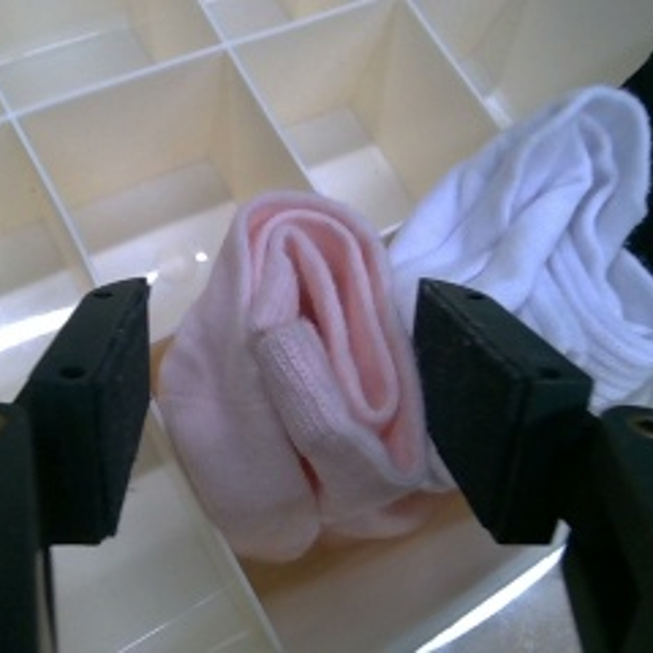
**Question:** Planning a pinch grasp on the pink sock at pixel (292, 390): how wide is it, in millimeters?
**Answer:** Probably around 48mm.

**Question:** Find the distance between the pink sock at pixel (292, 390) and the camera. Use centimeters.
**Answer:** The camera is 9.6cm from the pink sock at pixel (292, 390).

